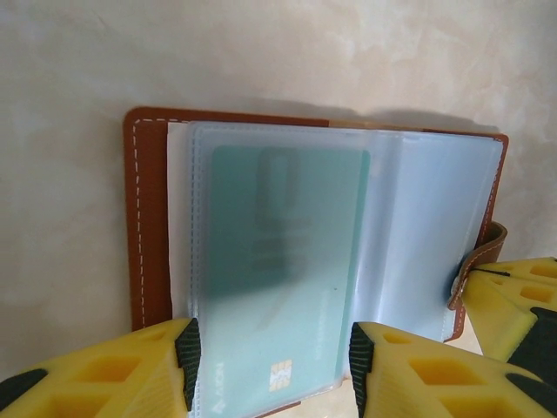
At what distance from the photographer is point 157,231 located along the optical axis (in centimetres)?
8.8

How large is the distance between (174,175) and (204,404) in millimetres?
70

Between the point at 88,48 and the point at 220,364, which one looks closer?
the point at 88,48

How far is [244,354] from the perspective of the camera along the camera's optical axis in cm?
10.5

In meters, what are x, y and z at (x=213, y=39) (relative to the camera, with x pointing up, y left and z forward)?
(0.044, 0.015, 0.088)

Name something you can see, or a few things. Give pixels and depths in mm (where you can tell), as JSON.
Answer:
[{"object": "clear sleeve page", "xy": [409, 235]}, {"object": "teal credit card", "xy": [287, 252], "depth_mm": 102}]

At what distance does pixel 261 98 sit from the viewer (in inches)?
3.86

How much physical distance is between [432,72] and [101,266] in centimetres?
13.0

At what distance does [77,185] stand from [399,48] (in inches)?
4.30

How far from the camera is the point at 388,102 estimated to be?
0.121m

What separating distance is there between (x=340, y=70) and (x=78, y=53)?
73 millimetres

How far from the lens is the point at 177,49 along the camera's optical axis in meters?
0.084

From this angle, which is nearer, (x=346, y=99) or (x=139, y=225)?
(x=139, y=225)

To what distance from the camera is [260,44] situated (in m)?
0.094

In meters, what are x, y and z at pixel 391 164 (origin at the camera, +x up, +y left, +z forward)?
(0.016, -0.040, 0.114)

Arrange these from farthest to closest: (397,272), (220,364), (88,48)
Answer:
1. (397,272)
2. (220,364)
3. (88,48)

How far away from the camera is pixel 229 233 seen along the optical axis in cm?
9.1

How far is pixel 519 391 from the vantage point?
0.191 ft
